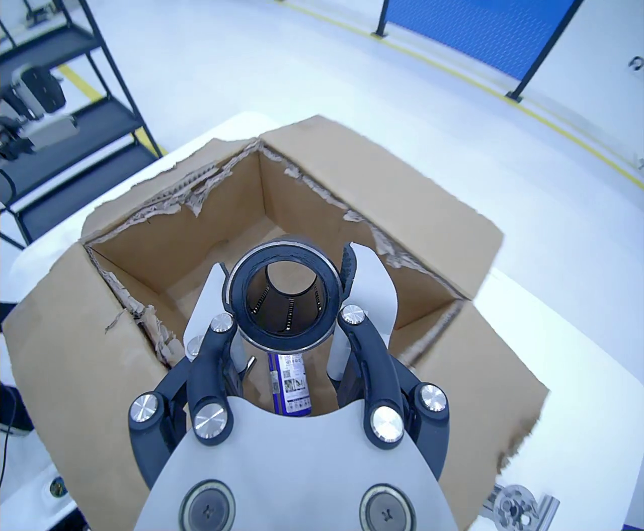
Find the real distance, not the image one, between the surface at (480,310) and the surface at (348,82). about 2.13 m
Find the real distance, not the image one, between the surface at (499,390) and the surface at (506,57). about 2.82 m
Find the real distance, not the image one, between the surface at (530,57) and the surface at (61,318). about 2.99 m
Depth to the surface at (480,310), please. about 0.38 m
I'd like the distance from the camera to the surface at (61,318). about 0.20 m
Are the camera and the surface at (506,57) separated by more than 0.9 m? yes
